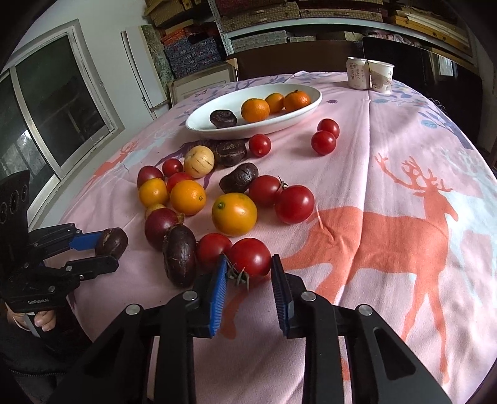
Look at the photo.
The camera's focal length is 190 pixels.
Prompt: Judging by depth from the camera, is the tomato @ (294, 206) closer or farther than the white plate @ (199, 124)?
Response: closer

Prompt: Seen in the photo, is the paper cup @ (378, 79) positioned left or right of the dark fruit @ (112, 241)?
Response: right

Prompt: With respect to the paper cup, is the white plate @ (199, 124) on the right or the left as seen in the photo?
Response: left

Prompt: Is the paper cup down or up from the tomato @ (294, 206) as it appears in the image?
Response: up

Prompt: The white plate @ (199, 124) is where the tomato @ (294, 206) has to end up. Which way does it move, left or right?
Response: left

Prompt: I'm curious, is the tomato @ (294, 206) wider than 1 centimeter?
Response: yes

